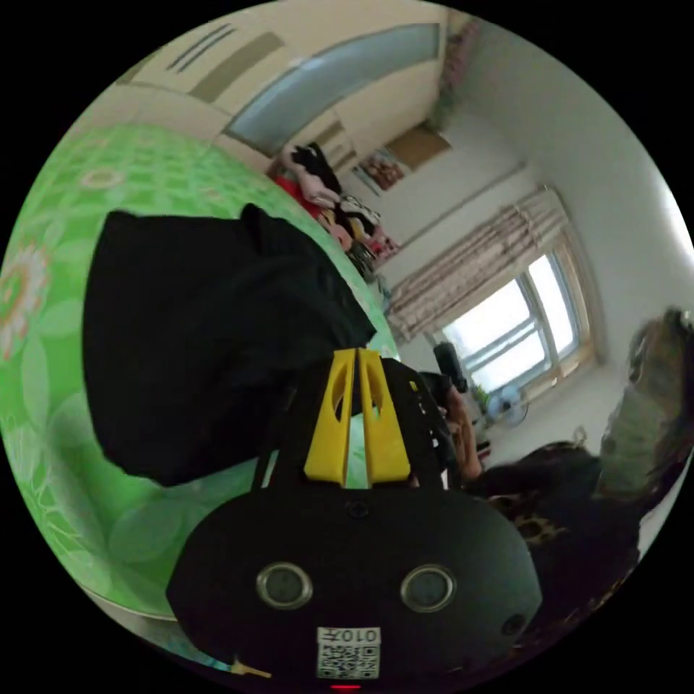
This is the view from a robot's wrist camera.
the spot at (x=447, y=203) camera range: 206.1 cm
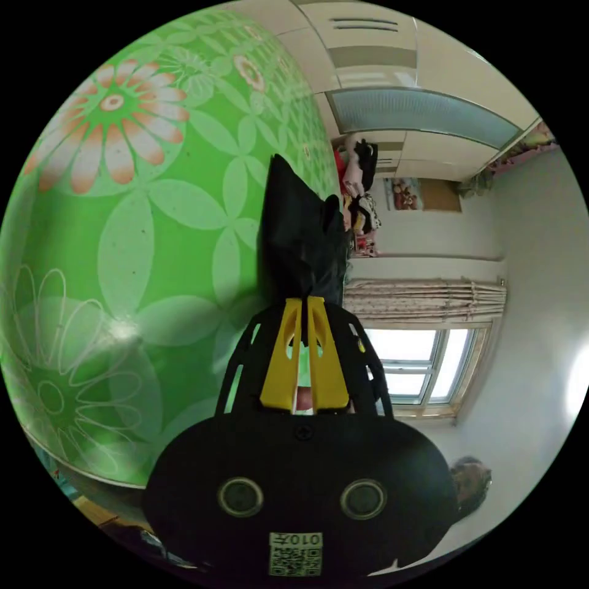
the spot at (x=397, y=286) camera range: 236.0 cm
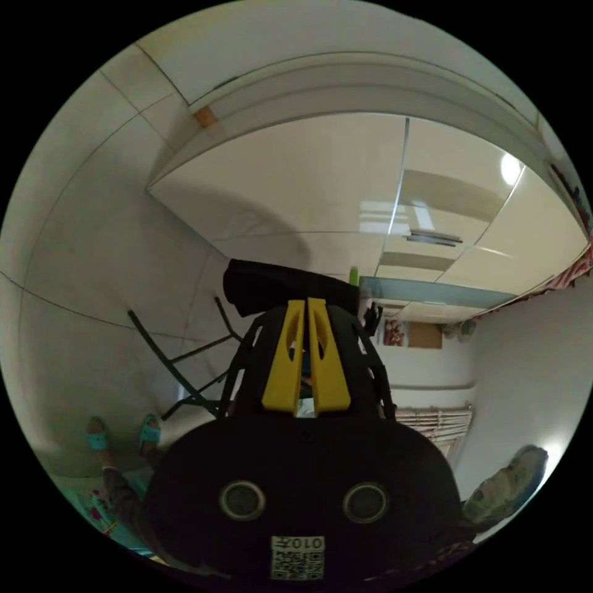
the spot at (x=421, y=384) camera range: 257.7 cm
